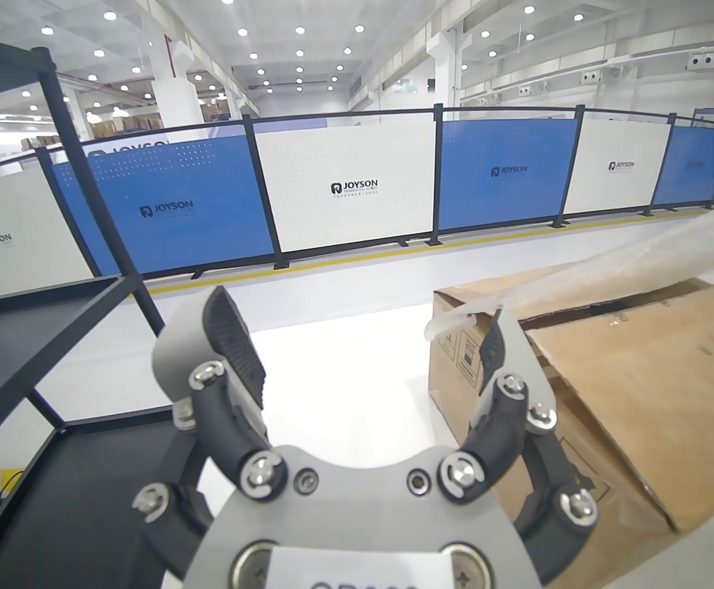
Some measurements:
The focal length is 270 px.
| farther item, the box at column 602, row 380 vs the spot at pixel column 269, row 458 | the box at column 602, row 380 |
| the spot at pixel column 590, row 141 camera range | 236 centimeters |
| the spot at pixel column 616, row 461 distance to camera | 12 centimeters |
